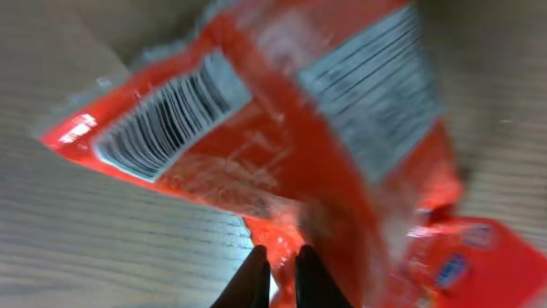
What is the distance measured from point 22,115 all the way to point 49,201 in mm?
40

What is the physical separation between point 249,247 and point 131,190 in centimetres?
5.8

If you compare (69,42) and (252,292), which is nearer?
(252,292)

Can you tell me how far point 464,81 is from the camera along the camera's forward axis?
9.8 centimetres

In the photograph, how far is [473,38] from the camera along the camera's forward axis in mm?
92

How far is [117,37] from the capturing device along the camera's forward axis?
10.1 cm

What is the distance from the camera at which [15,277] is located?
0.523 feet

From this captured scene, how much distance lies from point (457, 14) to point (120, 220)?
153mm

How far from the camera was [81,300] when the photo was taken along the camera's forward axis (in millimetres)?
164

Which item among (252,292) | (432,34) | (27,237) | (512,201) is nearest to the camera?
(252,292)

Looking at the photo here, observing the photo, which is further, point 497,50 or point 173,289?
point 173,289

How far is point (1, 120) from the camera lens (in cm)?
11.9

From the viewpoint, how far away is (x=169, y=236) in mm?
138

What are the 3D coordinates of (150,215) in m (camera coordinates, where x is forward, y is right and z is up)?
(0.134, -0.055, -0.028)

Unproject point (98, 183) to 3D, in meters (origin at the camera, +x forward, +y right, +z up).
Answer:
(0.128, -0.075, -0.013)

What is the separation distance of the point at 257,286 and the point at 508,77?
4.05 inches

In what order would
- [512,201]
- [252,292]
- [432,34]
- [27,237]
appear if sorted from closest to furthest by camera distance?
[252,292] < [432,34] < [512,201] < [27,237]

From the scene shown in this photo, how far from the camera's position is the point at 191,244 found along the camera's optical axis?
139mm

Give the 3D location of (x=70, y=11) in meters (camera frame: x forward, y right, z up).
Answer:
(0.099, -0.067, 0.047)

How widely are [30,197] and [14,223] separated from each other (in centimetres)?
2.1

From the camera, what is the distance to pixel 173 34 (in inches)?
3.90

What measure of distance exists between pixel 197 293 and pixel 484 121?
5.93 inches

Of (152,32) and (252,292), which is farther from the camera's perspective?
(152,32)
